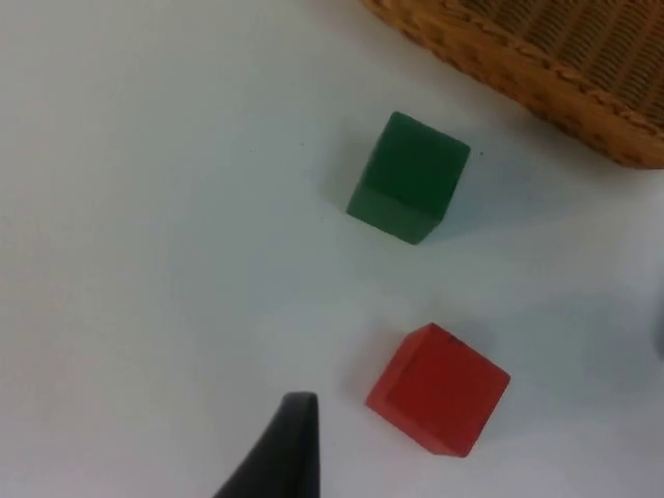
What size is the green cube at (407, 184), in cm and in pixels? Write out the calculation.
Actual size: about 6.6 cm
Endpoints: (385, 231), (434, 129)
Size in pixels = sqrt((434 - 385)^2 + (231 - 129)^2) = 113 px
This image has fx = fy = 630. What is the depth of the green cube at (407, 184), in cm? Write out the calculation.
Distance from the camera = focal length * actual size / size in pixels = 630 * 6.6 / 113 = 36.8 cm
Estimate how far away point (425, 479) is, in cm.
35.1
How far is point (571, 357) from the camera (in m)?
0.38
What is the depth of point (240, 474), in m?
0.09
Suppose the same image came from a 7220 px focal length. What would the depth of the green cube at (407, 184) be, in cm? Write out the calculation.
Distance from the camera = focal length * actual size / size in pixels = 7220 * 6.6 / 113 = 421.7 cm
